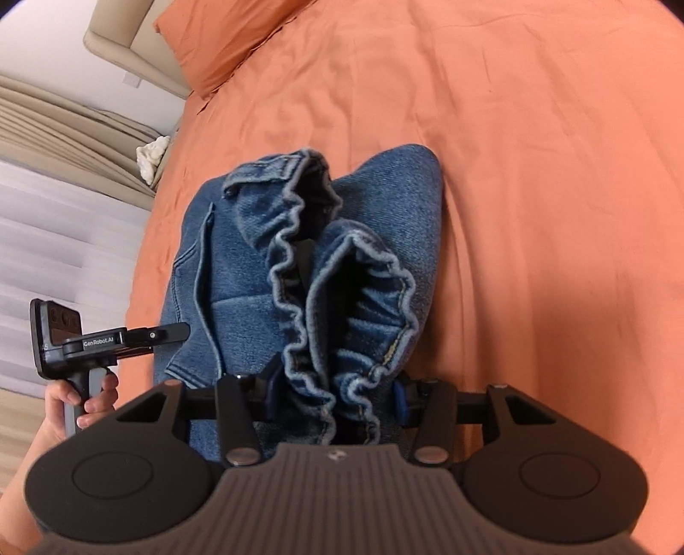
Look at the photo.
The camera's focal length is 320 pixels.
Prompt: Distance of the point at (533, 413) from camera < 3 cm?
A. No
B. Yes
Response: A

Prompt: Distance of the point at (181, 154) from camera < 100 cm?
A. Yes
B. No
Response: A

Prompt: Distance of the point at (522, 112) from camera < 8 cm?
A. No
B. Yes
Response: A

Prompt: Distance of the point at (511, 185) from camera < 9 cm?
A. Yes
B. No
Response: B

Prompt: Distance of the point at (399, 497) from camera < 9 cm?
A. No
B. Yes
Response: B

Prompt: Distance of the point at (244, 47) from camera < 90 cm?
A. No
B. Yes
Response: B

